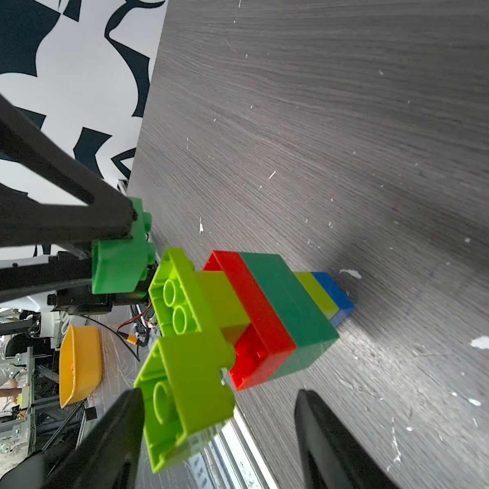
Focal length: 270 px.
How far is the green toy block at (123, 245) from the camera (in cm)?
10.5
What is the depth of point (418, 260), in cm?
16.1
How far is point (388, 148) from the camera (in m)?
0.18
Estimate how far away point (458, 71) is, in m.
0.15
